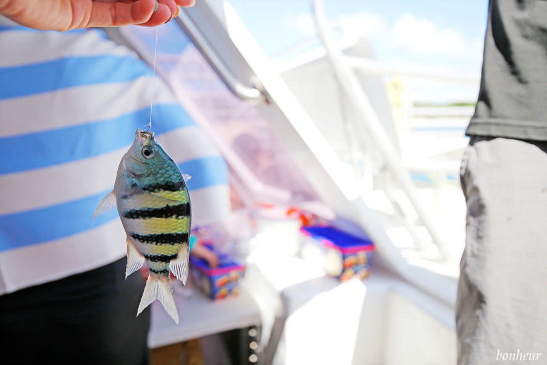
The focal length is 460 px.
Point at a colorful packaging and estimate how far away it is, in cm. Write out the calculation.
Location: (339, 252)
Edges: (300, 230), (370, 267)
Apparent size = √((370 - 300)² + (267 - 230)²) = 79 px
Real size ≈ 18.8 cm
Distance = focal length · real size / apparent size = 460 · 18.8 / 79 = 109.5 cm
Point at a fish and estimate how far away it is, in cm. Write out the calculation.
Location: (153, 218)
Edges: (138, 129), (175, 322)
Apparent size = √((175 - 138)² + (322 - 129)²) = 197 px
Real size ≈ 13.5 cm
Distance = focal length · real size / apparent size = 460 · 13.5 / 197 = 31.5 cm
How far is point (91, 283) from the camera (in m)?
0.625
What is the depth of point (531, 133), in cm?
51.8
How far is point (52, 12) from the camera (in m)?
0.362
